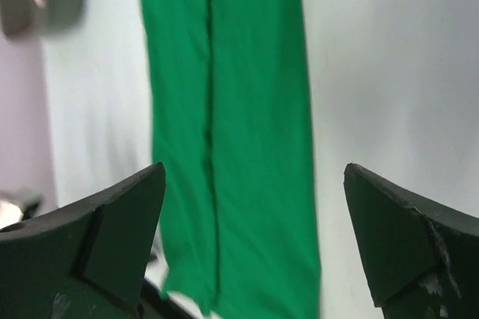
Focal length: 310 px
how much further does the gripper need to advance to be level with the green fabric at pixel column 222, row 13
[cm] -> 18.0 centimetres
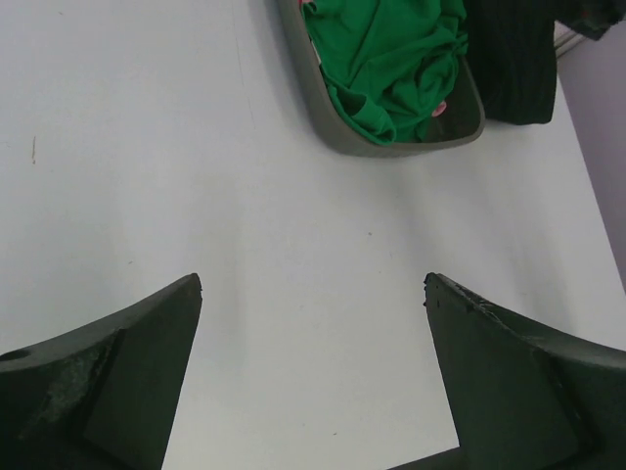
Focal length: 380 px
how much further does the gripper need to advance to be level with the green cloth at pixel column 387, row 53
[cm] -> 38.7 centimetres
